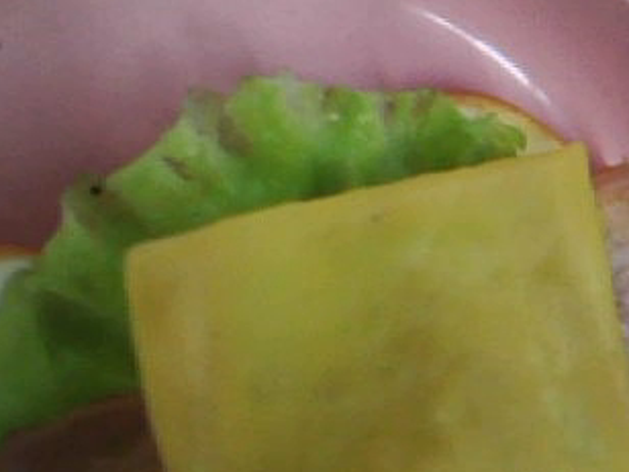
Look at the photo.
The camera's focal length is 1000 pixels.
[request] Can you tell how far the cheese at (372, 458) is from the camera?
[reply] About 12.8 centimeters from the camera.
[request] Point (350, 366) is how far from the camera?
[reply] Estimated at 12.8 centimeters.
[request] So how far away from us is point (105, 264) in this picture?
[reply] 13.7 centimeters, roughly.
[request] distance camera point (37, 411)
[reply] About 13.1 centimeters from the camera.
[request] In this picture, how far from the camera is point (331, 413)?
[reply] 12.6 centimeters, roughly.
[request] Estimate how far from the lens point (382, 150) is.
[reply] Close to 15.9 centimeters.
